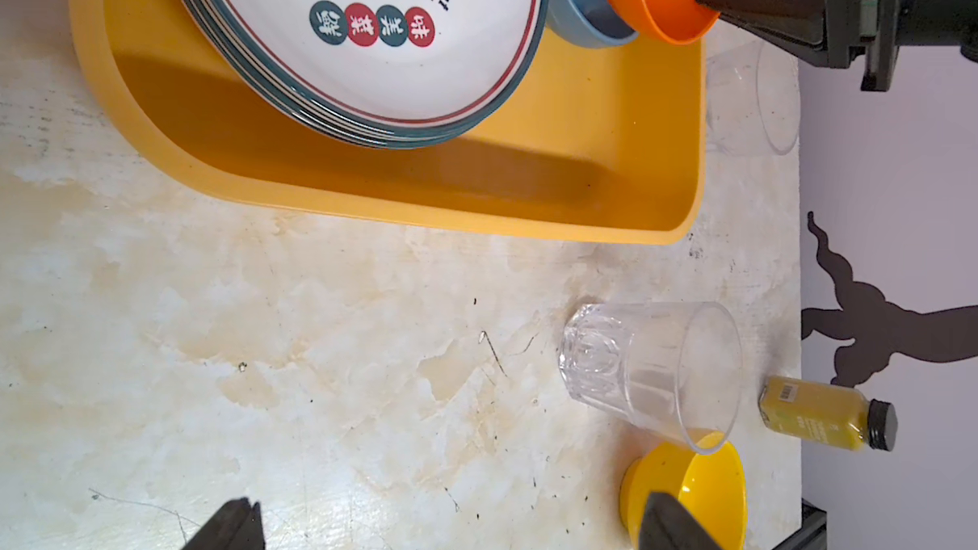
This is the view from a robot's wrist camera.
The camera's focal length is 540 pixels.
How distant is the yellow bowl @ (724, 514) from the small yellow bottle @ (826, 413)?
Somewhere around 196 mm.
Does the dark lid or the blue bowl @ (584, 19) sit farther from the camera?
the dark lid
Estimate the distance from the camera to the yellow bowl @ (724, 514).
415 mm or so.
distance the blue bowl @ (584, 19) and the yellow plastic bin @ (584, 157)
Somewhere around 98 mm.
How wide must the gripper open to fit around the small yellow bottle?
I'd estimate 54 mm.
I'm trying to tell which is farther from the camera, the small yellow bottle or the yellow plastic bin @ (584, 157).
The farther one is the small yellow bottle.
